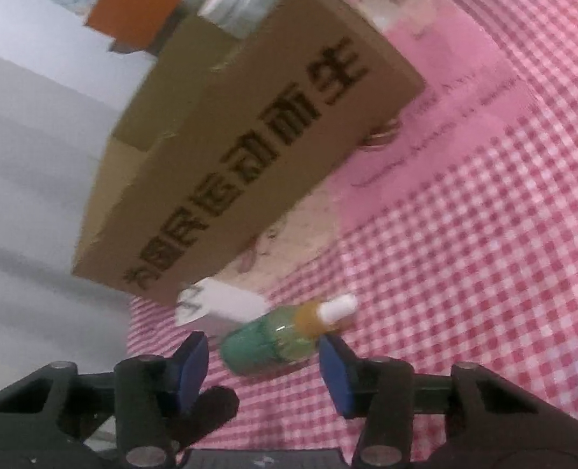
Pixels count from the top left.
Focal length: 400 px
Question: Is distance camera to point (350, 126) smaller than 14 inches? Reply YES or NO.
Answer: YES

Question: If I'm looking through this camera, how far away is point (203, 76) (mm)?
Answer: Approximately 398 millimetres

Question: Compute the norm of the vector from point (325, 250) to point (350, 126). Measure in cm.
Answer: Approximately 7.6 centimetres

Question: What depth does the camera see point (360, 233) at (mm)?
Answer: Approximately 221 millimetres

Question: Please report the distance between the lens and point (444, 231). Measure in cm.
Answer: Approximately 18.0 centimetres

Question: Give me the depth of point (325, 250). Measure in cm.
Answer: Approximately 23.9 centimetres

